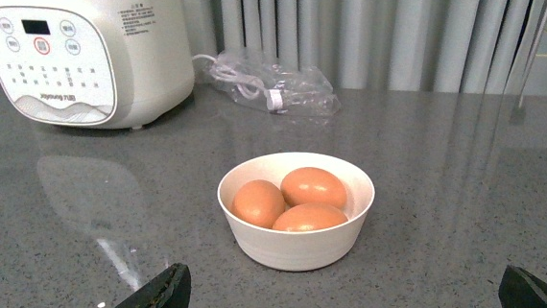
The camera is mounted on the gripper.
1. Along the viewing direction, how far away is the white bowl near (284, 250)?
Maybe 25.8 cm.
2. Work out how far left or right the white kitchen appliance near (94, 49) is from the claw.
It comes to 24.5 cm left.
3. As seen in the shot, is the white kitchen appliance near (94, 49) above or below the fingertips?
The white kitchen appliance near (94, 49) appears above the fingertips in the shot.
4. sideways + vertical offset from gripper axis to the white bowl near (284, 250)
Aligning the claw with the white bowl near (284, 250) in the gripper's own frame takes 2.4 cm left and 9.5 cm down.
